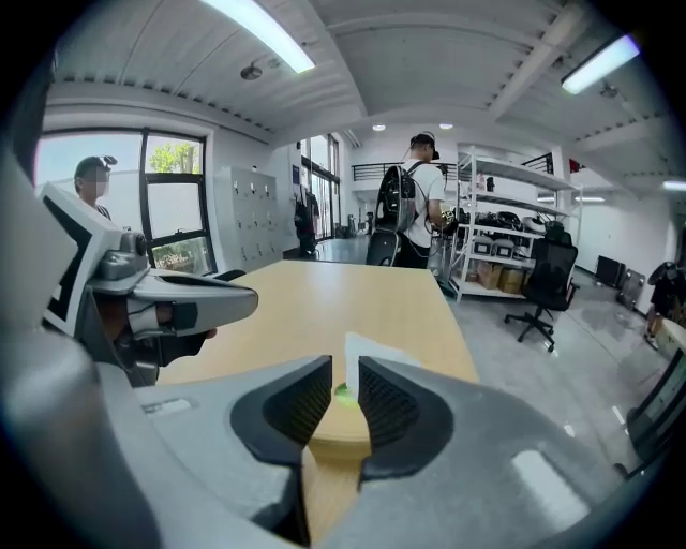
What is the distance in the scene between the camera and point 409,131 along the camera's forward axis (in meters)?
4.509

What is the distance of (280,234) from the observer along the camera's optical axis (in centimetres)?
256.1

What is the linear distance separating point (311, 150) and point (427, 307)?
5.082m

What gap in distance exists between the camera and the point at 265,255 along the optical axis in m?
2.290

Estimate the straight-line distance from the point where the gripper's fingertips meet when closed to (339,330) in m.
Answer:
0.316

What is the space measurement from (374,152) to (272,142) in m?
4.290

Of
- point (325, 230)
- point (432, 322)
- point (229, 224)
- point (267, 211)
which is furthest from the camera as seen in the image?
point (325, 230)

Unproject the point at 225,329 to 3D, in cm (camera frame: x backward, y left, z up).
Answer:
(-38.9, 34.1, -15.8)

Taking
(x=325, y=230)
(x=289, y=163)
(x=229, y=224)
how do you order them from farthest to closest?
(x=325, y=230)
(x=289, y=163)
(x=229, y=224)

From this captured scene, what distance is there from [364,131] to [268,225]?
575.2 cm

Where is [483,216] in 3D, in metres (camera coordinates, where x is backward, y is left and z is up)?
(-1.538, -1.677, 0.706)

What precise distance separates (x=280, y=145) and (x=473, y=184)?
10.317 ft

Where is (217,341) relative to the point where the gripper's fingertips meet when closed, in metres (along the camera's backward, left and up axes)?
(-0.234, 0.326, -0.122)

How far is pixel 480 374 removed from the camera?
0.884 m

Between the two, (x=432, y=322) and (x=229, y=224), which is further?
(x=229, y=224)

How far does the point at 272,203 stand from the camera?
2.292 m

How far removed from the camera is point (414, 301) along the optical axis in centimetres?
53.9

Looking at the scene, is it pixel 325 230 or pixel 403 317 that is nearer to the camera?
pixel 403 317

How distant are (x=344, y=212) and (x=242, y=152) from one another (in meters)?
3.935

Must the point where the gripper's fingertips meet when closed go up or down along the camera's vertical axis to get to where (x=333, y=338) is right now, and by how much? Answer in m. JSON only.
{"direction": "down", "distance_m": 0.103}

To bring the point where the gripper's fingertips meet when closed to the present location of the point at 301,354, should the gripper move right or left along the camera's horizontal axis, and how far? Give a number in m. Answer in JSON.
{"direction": "left", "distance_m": 0.088}

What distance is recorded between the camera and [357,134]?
5.093 metres

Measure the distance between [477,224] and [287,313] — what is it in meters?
2.222

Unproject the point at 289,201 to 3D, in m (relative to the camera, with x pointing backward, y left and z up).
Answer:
(-3.262, 1.199, 1.606)

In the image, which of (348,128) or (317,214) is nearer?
(348,128)

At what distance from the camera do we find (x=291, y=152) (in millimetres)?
3005

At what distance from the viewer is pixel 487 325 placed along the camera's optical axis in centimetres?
134.8
